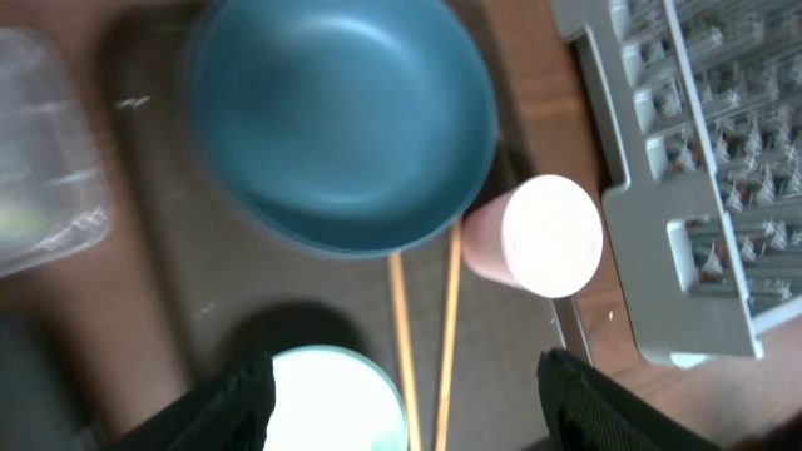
Is the gripper pointing at the pale whitish cup at [533, 236] tightly enough, meaning within 0.05 m?

no

Is the fingertip distance to the dishwasher rack at [694, 300] shorter than 0.1 m?

no

Please estimate how far the pale whitish cup at [533, 236] lies ahead of the gripper tips along its pointing axis. Give it in m. A rough figure will do.

0.16

